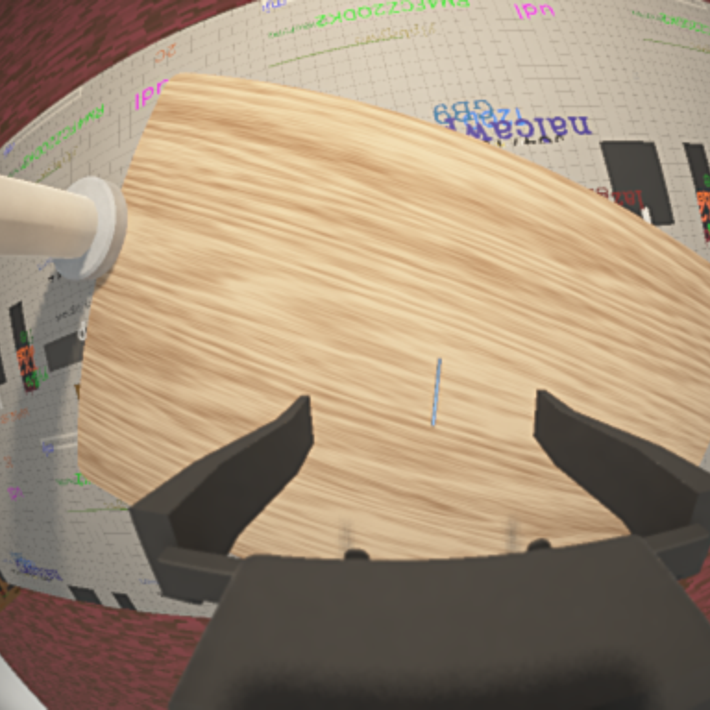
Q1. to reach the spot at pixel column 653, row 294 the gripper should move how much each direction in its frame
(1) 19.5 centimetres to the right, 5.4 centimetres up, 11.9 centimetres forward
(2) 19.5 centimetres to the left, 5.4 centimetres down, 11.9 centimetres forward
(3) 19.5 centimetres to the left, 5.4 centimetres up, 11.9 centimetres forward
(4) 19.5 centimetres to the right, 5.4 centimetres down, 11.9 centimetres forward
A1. (1)

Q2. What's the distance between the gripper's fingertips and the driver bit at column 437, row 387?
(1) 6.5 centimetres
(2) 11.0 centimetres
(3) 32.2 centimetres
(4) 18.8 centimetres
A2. (2)

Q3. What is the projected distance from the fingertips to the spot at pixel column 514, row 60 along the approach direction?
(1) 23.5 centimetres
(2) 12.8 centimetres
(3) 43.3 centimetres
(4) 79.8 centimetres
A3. (2)

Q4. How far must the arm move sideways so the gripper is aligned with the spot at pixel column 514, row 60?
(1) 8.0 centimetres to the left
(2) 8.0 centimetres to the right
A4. (2)

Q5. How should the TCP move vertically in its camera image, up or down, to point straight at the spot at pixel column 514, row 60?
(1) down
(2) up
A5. (2)

